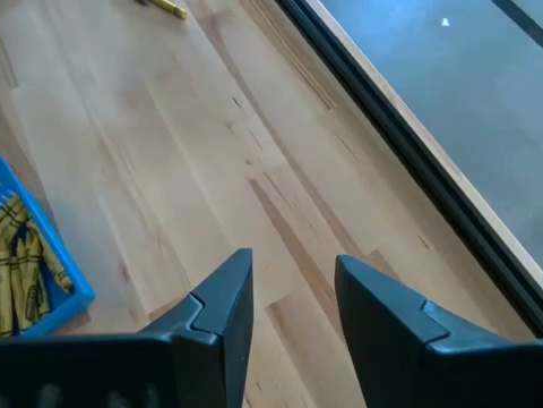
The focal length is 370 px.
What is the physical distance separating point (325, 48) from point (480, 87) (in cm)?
129.9

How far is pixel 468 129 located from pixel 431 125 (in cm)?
13.8

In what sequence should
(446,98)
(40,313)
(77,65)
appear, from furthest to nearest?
(446,98), (77,65), (40,313)

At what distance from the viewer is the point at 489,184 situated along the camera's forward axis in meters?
1.279

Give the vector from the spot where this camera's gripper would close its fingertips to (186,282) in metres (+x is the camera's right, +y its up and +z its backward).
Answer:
(-0.085, -0.051, -0.215)

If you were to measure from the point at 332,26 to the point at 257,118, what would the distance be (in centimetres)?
13.9

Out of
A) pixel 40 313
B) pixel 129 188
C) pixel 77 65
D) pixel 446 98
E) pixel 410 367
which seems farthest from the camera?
pixel 446 98

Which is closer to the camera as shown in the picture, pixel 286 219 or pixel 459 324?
pixel 459 324

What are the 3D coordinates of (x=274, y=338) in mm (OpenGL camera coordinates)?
(2, -112, -307)

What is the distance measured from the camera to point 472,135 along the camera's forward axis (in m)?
1.347

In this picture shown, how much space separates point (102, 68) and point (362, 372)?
43.0cm

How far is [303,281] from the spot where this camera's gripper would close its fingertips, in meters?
0.221

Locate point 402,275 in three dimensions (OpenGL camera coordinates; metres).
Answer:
(0.115, -0.063, -0.324)

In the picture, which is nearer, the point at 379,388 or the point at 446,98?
the point at 379,388

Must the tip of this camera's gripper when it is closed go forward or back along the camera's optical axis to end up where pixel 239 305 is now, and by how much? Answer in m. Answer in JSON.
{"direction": "back", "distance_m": 0.036}

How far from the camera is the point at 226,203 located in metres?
0.350

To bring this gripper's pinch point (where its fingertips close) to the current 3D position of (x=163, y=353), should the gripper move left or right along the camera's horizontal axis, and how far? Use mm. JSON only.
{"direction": "left", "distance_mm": 20}

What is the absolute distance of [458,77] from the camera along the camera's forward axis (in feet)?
4.725

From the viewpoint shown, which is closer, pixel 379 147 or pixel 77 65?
pixel 379 147

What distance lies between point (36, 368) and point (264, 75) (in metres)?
0.399

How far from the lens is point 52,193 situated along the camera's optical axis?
13.99 inches

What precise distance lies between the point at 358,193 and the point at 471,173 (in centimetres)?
113.1

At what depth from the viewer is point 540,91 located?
141.9 cm

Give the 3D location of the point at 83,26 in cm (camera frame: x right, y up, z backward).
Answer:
(-22.3, 21.0, -43.0)

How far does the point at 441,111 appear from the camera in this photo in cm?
138.5

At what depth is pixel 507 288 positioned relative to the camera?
0.314m

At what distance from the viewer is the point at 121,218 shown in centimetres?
34.6
